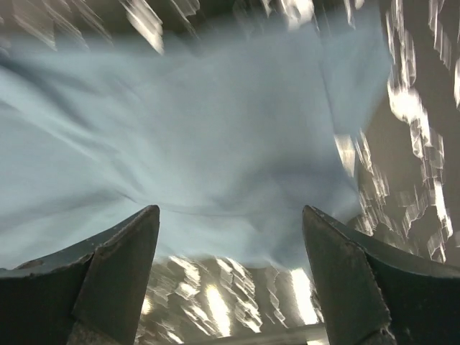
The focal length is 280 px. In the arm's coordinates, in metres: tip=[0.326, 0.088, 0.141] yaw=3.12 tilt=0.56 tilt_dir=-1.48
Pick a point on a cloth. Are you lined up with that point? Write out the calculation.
Cloth: at (216, 136)
Spot straight below the gripper: (241, 152)
Gap right in the picture ≈ -0.024 m
Gap up in the picture ≈ 0.015 m
Picture right, in the arm's axes = (cos(yaw), sin(yaw)) = (cos(3.12), sin(3.12)) = (-1.000, 0.022)
Picture up, in the arm's axes = (-sin(yaw), cos(yaw)) = (-0.022, -1.000)
Move = gap right * picture right + gap up * picture up = -0.024 * (-1.000, 0.022) + 0.015 * (-0.022, -1.000) = (0.024, -0.016) m
Goal = tip + move = (0.326, 0.088) + (0.024, -0.016) = (0.350, 0.072) m
Length of the move = sqrt(0.024^2 + (-0.016)^2) = 0.029 m
Lined up (within 0.02 m)? 0.029 >= 0.02, so no
